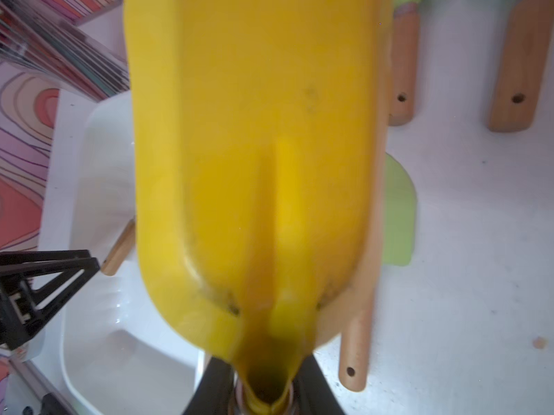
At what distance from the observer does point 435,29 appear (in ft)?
0.695

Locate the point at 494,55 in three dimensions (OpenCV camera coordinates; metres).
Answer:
(0.170, -0.111, 0.194)

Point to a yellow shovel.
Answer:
[256, 162]

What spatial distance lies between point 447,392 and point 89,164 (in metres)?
0.470

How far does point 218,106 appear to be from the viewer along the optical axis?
5.3 centimetres

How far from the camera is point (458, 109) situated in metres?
0.200

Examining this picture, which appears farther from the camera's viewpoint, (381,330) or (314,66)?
(381,330)

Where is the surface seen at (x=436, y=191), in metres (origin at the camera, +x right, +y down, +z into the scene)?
(0.131, -0.013, 0.201)

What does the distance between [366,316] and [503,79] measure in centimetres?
19.1

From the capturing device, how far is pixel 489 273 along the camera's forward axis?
0.184 metres

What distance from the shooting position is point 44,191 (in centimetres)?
52.2

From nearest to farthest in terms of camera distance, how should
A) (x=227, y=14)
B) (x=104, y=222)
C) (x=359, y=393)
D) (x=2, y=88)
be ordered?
(x=227, y=14) → (x=359, y=393) → (x=104, y=222) → (x=2, y=88)

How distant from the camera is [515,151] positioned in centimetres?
18.5

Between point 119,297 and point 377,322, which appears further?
point 119,297

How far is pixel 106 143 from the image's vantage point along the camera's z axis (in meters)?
0.335

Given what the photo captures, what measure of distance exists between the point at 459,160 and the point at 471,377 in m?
0.153

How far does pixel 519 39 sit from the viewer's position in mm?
172

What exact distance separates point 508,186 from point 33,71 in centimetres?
52.7
